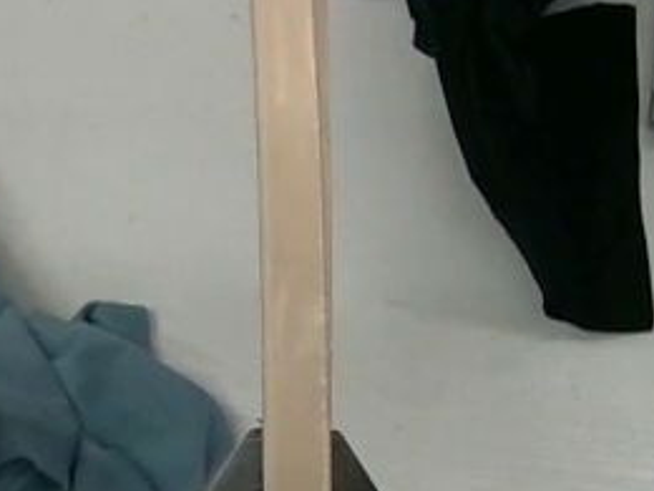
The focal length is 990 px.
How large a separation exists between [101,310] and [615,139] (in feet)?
0.901

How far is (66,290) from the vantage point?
548 mm

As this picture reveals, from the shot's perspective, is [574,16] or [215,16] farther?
[215,16]

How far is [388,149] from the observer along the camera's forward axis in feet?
1.752

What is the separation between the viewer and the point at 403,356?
1.589 feet

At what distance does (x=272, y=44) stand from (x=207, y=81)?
48.6cm

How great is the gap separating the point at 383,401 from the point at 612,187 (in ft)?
0.498

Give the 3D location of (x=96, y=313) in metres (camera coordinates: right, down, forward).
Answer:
(-0.120, 0.036, 0.514)

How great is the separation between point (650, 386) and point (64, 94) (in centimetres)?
37.8

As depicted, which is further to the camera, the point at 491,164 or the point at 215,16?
the point at 215,16

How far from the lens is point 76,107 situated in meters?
0.599

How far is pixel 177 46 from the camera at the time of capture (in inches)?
23.59

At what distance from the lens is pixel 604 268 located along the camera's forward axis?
0.465 m

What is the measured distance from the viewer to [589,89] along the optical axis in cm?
50.9

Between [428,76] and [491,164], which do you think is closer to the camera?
[491,164]

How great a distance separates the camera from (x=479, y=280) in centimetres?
49.1

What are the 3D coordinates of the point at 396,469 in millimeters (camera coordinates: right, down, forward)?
(32, 106, 462)
